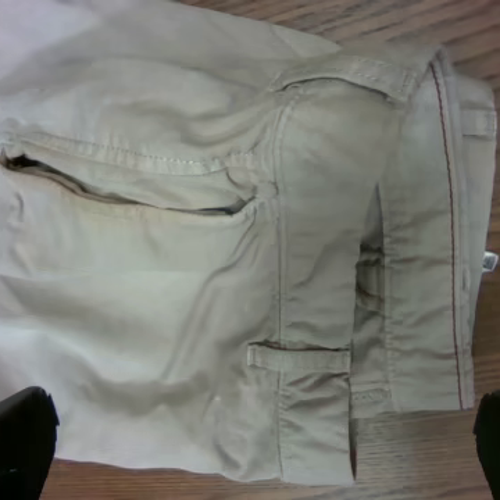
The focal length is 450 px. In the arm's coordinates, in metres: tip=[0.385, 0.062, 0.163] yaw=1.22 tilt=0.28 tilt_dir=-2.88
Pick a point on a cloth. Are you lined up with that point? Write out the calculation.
Cloth: at (156, 228)
Spot straight below the gripper: (315, 249)
Offset right in the picture ≈ -0.084 m
Offset up in the picture ≈ 0.015 m
Picture right, in the arm's axes = (cos(yaw), sin(yaw)) = (cos(1.22), sin(1.22)) = (0.344, 0.939)
Picture up, in the arm's axes = (-sin(yaw), cos(yaw)) = (-0.939, 0.344)
Move = offset right × picture right + offset up × picture up = -0.084 × (0.344, 0.939) + 0.015 × (-0.939, 0.344) = (-0.043, -0.074) m
Target = tip + move = (0.385, 0.062) + (-0.043, -0.074) = (0.342, -0.012) m
Distance to move = √((-0.043)² + (-0.074)²) = 0.086 m
Lined up (within 0.02 m)? 0.086 ≥ 0.02, so no
